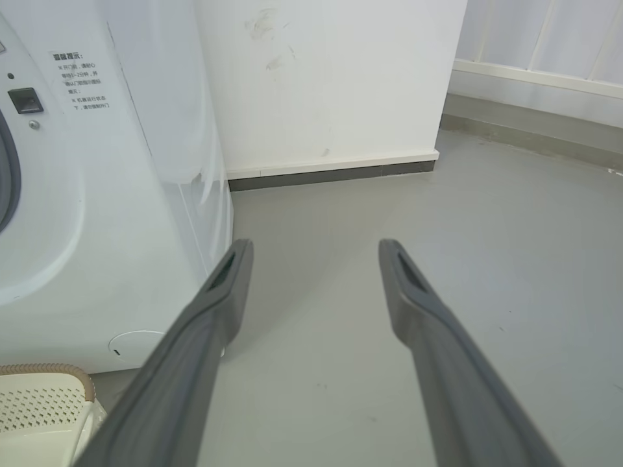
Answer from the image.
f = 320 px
Say whether pixel (322,109) is located less than 470 mm from the camera that shot this. Return a boolean.
false

What's the length of the vector from pixel (179,203) to pixel (322,109) (millimeters)? Tell me briefly.
About 620 mm.

how much further back is pixel (452,245) compared to pixel (179,203)
Measure in millimeters. Tell me briefly.
Estimated 407 mm.

